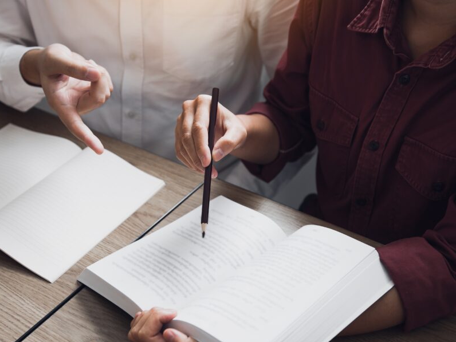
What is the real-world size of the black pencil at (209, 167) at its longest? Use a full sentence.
At full length, the black pencil at (209, 167) measures close to 0.162 m.
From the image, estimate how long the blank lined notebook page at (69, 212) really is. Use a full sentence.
From one end to the other, the blank lined notebook page at (69, 212) is roughly 0.189 m.
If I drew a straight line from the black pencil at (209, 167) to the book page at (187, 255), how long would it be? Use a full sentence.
The real-world distance between the black pencil at (209, 167) and the book page at (187, 255) is approximately 0.100 m.
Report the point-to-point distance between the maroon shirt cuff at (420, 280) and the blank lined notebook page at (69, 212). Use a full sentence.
Between the maroon shirt cuff at (420, 280) and the blank lined notebook page at (69, 212), the distance is 0.394 m.
